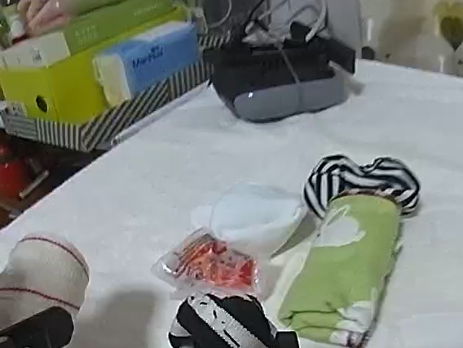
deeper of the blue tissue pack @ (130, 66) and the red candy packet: the blue tissue pack
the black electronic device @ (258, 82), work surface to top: 70 millimetres
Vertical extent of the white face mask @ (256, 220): 44 millimetres
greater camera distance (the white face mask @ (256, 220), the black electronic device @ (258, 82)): the black electronic device
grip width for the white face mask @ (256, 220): 56 millimetres
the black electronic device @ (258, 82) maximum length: 158 millimetres
